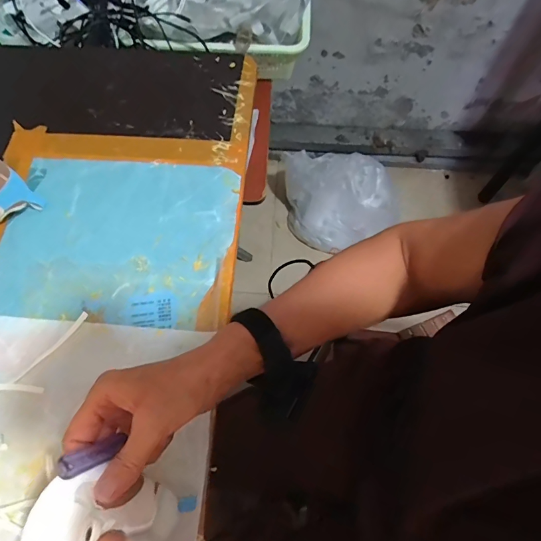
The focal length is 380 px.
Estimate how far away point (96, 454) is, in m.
0.254
